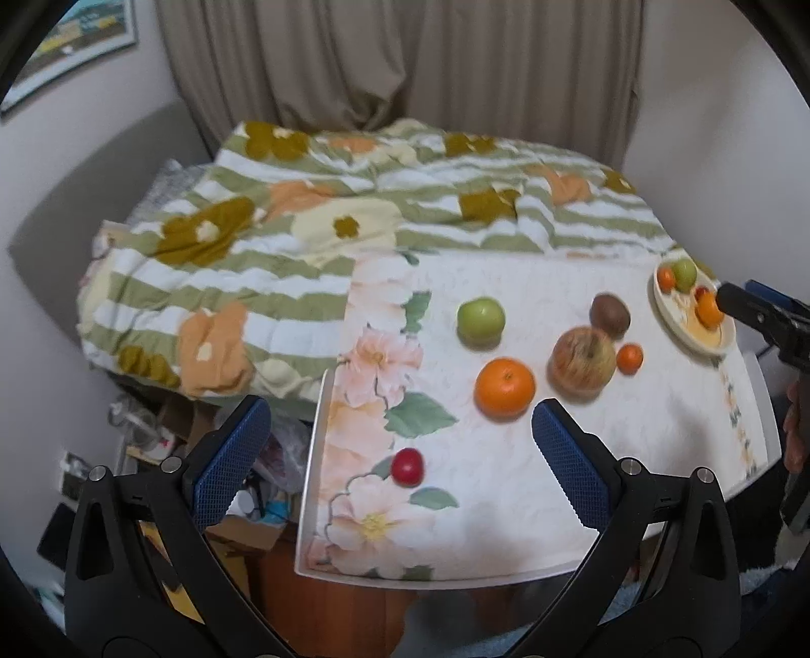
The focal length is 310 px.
Filling the blank in 'the small orange seen at (631, 355) is to the ___ of the green apple seen at (482, 318)', which word makes it true, left or right?
Answer: right
In the camera view, does sliding the small red fruit seen at (406, 464) away from the small orange seen at (631, 355) mean moving it left or right?
Answer: left
